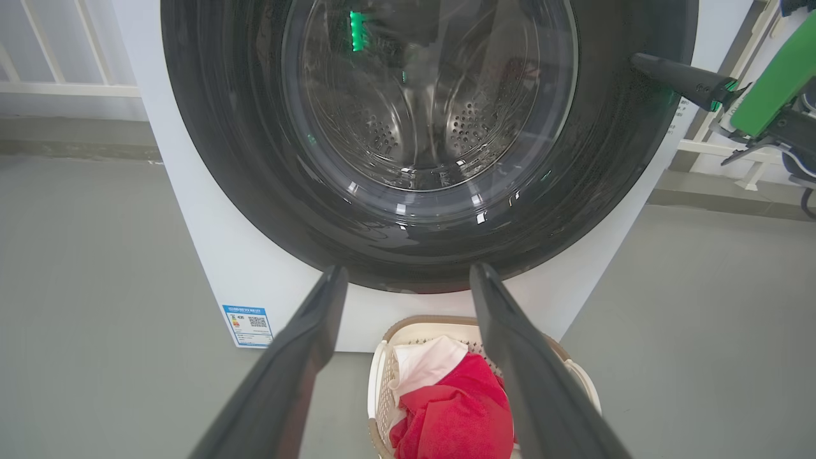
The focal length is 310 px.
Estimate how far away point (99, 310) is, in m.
0.605
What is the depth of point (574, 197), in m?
0.347
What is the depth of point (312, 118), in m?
0.346
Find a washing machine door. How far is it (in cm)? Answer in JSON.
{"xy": [255, 159], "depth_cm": 32.4}
